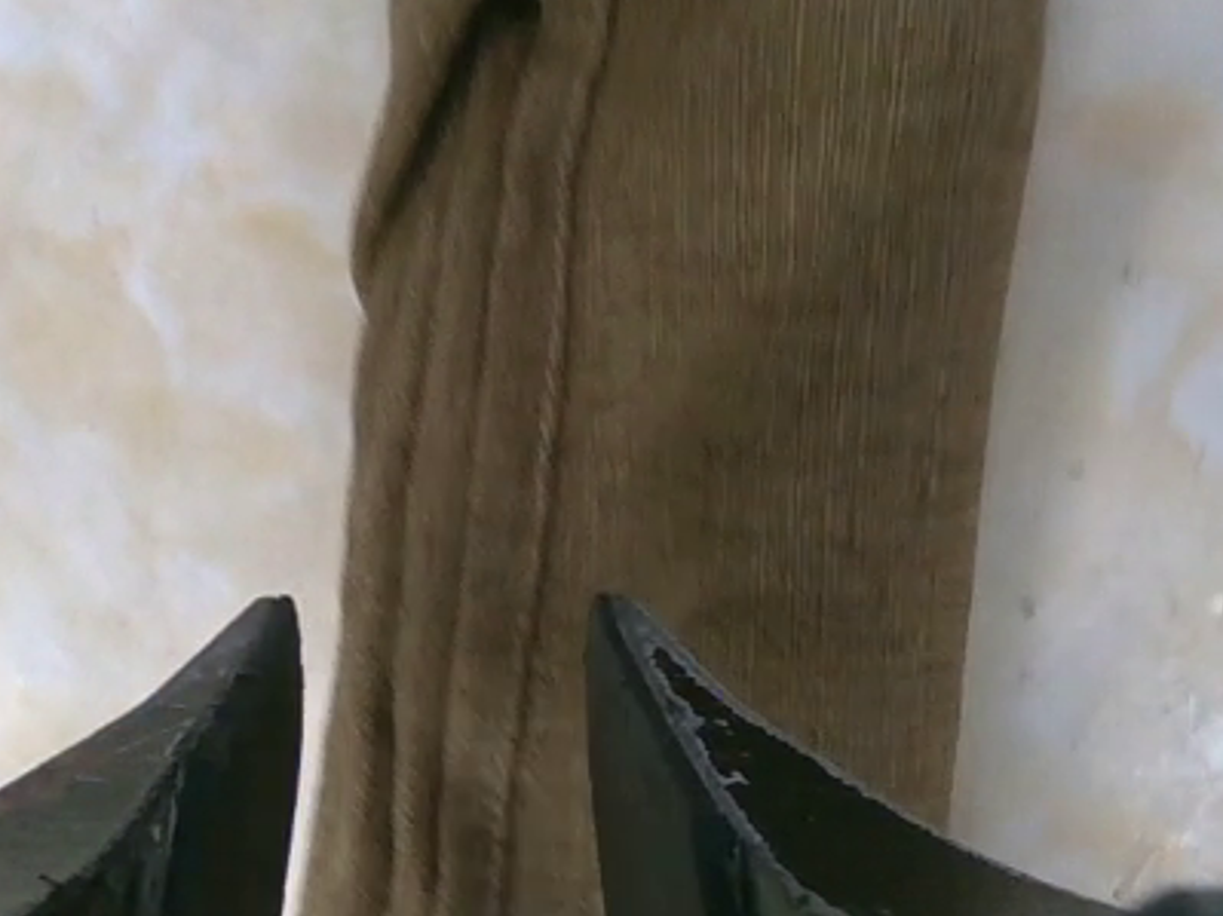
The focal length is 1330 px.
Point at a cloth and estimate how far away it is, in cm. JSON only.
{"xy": [691, 225], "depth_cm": 16.8}
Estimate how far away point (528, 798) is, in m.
0.181
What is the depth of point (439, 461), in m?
0.180
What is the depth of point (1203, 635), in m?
0.161
